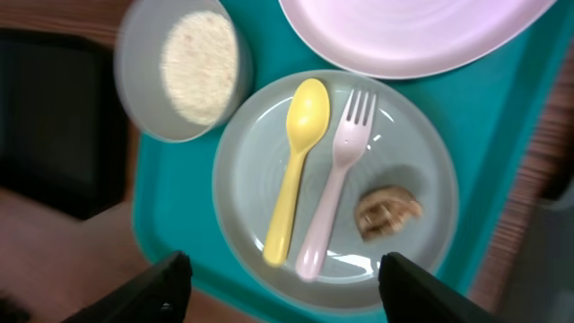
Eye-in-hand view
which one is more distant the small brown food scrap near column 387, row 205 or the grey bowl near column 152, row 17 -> I'd go with the grey bowl.
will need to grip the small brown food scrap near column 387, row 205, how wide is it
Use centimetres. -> I'd say 4.6 centimetres.
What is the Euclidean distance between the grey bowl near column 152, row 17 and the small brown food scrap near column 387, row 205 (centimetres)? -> Somewhere around 24.5 centimetres.
